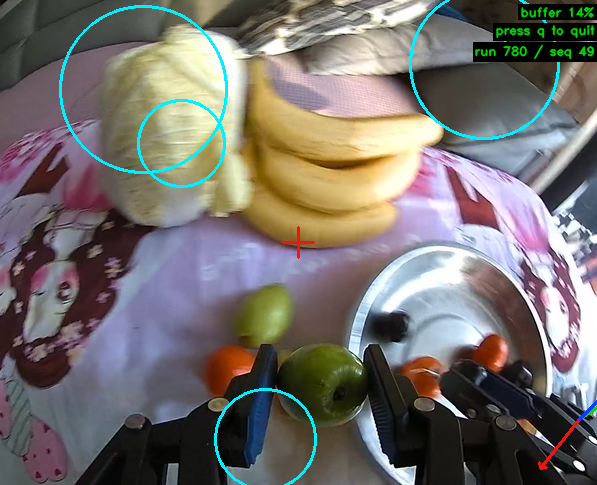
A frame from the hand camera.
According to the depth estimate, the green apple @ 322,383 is 9.1 centimeters from the camera.
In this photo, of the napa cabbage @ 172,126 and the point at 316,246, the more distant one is the point at 316,246.
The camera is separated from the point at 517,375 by 18.3 centimeters.
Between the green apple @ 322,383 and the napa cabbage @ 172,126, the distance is 14.6 centimeters.
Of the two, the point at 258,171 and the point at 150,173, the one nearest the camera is the point at 150,173.
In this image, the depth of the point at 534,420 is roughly 9.8 centimeters.
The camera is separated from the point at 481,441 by 5.3 centimeters.
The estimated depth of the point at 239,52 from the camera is 41.9 centimeters.
